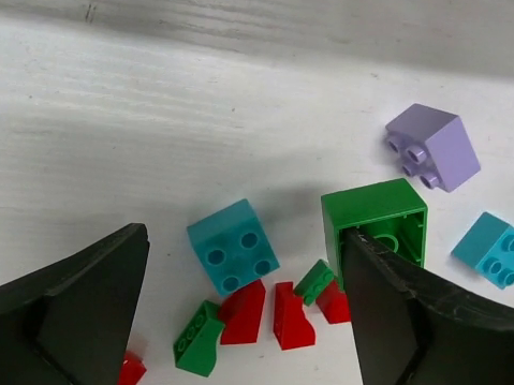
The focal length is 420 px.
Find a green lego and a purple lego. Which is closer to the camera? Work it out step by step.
Green lego: at (194, 346), depth ≈ 20.5 cm
Purple lego: at (430, 141), depth ≈ 18.1 cm
Compare the depths: 18.1 < 20.5
Closer: purple lego
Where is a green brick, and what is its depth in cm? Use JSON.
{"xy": [321, 275], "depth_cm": 21.9}
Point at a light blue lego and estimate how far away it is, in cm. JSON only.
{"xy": [493, 247], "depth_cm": 23.1}
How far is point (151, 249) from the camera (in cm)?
19.7
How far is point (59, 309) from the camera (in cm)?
8.7
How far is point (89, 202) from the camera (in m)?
0.181
